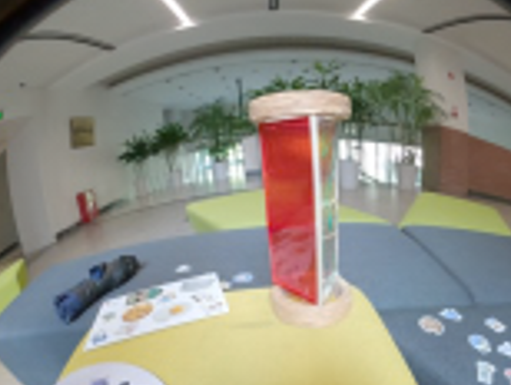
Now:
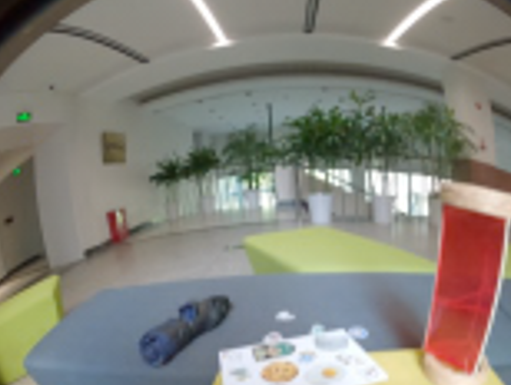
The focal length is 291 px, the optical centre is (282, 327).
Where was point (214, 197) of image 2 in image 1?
[183, 171]
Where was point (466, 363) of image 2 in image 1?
[307, 291]
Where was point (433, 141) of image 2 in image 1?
[400, 107]
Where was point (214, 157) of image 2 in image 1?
[181, 133]
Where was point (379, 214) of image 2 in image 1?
[345, 179]
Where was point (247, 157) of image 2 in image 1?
[214, 130]
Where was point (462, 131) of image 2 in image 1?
[432, 98]
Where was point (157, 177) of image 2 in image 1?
[126, 156]
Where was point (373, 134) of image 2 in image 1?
hidden
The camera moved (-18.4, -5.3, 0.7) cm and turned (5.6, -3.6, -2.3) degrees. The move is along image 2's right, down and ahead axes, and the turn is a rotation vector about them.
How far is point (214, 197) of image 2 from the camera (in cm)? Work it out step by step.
Same point in image 1: (183, 171)
Lens distortion: too large to triangulate
Estimated depth ≈ 573.7 cm
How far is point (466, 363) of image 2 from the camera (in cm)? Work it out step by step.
Same point in image 1: (307, 291)
Lens distortion: too large to triangulate
Estimated depth ≈ 31.5 cm
